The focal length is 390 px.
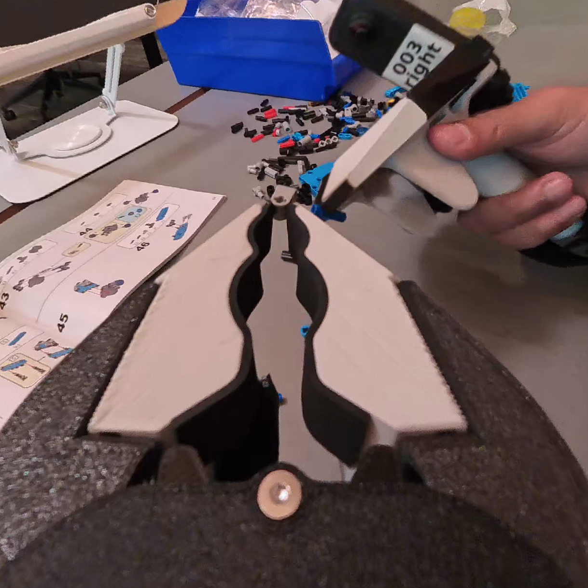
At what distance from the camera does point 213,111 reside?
0.51 meters

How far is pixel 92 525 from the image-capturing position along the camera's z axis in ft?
0.17

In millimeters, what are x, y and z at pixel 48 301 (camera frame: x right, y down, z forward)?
(-180, 3, 283)

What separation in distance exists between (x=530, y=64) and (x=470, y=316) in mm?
470

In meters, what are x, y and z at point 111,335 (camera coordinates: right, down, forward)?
(-0.038, 0.008, 0.081)

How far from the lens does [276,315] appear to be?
27.4 centimetres

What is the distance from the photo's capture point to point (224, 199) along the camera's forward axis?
36.7 cm

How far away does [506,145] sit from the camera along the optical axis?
0.19 m

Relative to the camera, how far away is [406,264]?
292 millimetres

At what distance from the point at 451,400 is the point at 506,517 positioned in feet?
0.06

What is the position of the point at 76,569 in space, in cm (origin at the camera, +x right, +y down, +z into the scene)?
(-2.5, 3.1, 4.9)

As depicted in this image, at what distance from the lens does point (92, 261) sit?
309 mm

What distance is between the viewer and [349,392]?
0.07 meters

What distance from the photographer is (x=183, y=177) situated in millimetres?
402

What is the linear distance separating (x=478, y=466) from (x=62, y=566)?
0.06 meters

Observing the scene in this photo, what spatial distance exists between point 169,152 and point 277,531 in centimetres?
46.0
